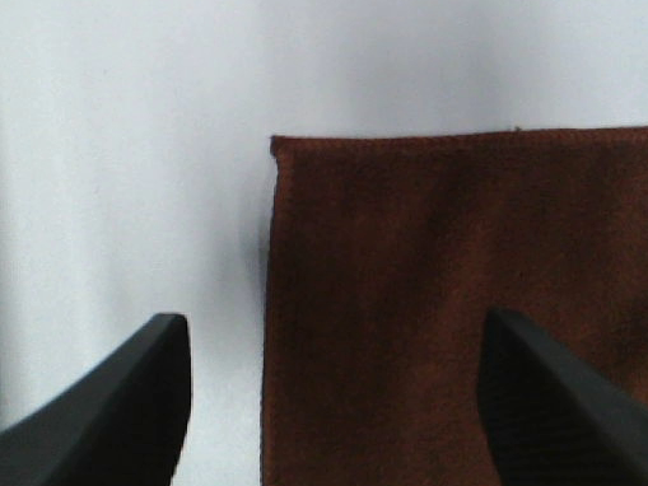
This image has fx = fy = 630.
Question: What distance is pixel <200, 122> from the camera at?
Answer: Approx. 19 centimeters.

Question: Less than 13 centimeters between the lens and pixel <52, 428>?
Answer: Yes.

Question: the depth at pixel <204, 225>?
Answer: Approx. 19 centimeters.

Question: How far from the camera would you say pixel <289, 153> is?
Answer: Approx. 19 centimeters.

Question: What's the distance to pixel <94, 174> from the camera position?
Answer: Approx. 19 centimeters.

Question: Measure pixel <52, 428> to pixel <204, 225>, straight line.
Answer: Approx. 11 centimeters.

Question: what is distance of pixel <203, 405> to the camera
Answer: Approx. 19 centimeters.

